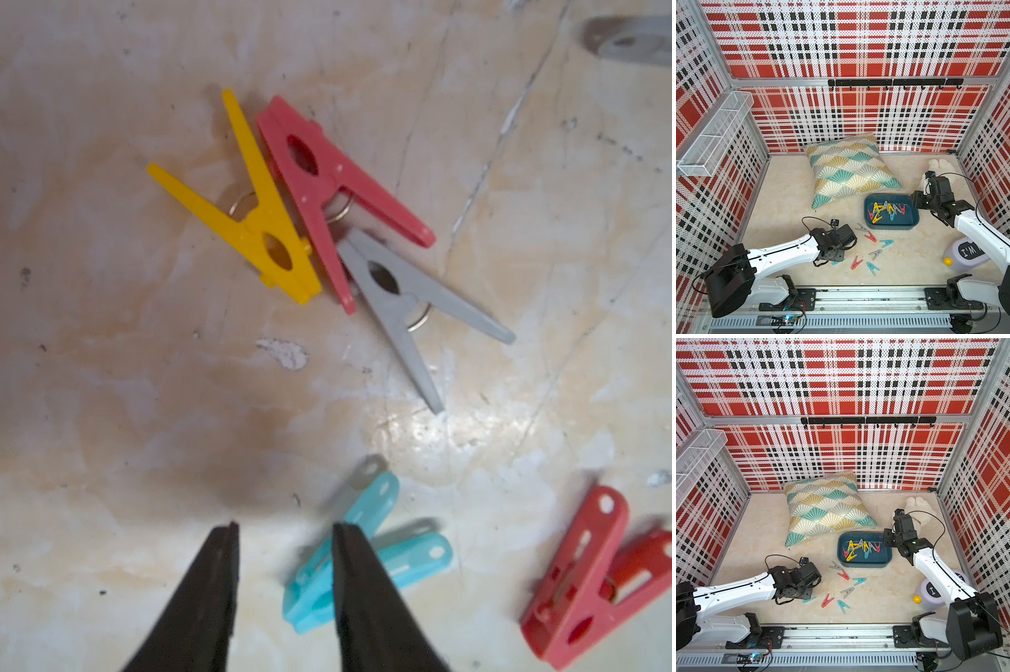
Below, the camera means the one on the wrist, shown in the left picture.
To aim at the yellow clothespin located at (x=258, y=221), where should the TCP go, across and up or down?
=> Left by 6 mm; up by 67 mm.
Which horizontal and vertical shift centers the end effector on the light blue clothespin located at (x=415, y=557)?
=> Right by 44 mm; down by 29 mm.
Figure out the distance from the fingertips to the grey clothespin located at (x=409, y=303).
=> 68 mm.
